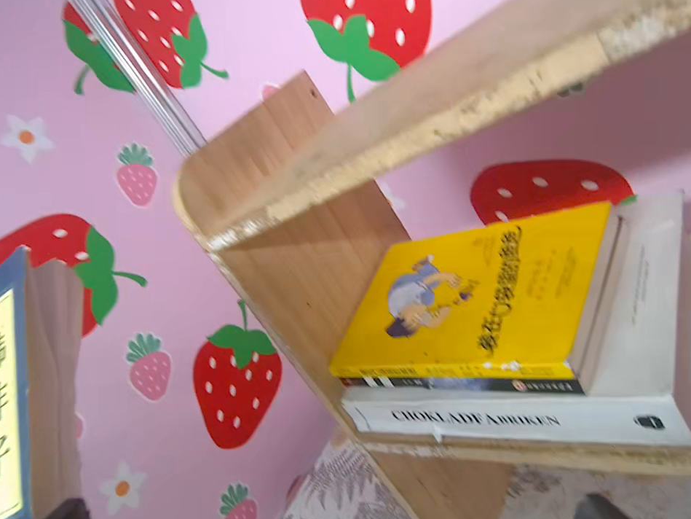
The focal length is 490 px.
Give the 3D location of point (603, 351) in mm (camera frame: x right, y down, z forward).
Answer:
(152, 51, 295)

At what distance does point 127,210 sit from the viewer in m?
0.755

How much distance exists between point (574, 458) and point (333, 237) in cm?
25.5

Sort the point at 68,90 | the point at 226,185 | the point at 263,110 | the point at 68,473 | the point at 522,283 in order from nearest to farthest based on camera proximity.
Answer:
the point at 68,473 < the point at 522,283 < the point at 226,185 < the point at 263,110 < the point at 68,90

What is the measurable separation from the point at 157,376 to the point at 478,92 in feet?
2.233

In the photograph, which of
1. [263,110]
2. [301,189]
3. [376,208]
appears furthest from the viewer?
[376,208]

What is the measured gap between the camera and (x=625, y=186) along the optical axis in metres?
0.512

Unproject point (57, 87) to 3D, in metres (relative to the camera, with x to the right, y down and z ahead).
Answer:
(-0.430, -0.240, 0.715)

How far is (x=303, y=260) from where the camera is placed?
1.420ft

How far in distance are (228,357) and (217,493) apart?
0.649ft

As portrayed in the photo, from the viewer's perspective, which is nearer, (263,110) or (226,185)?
(226,185)

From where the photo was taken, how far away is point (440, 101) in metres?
0.229

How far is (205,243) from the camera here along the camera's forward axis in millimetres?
374

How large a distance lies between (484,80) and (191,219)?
0.241 m

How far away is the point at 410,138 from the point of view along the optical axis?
232mm

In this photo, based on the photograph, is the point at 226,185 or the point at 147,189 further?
the point at 147,189

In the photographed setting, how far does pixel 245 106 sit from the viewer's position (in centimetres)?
73.8

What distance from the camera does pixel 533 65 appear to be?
0.609 ft

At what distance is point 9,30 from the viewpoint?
685mm

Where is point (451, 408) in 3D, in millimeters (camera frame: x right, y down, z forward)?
(75, 99, 355)

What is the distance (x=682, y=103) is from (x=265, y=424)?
721 millimetres

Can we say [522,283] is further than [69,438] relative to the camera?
Yes

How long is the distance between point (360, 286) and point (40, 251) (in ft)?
1.573
